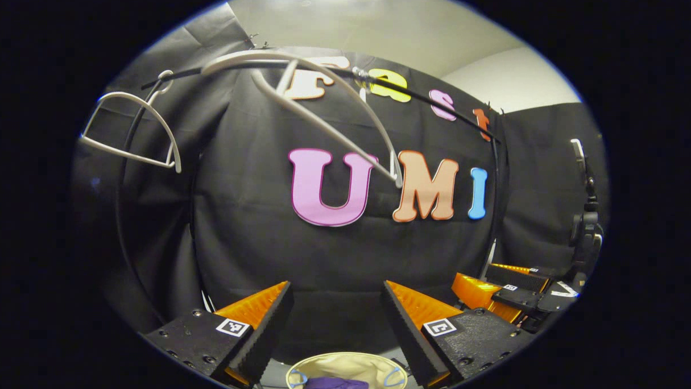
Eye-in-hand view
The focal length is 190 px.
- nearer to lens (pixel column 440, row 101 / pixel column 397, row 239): Pixel column 397, row 239.
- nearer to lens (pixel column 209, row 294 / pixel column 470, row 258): Pixel column 209, row 294.
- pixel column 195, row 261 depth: 16.0 inches.
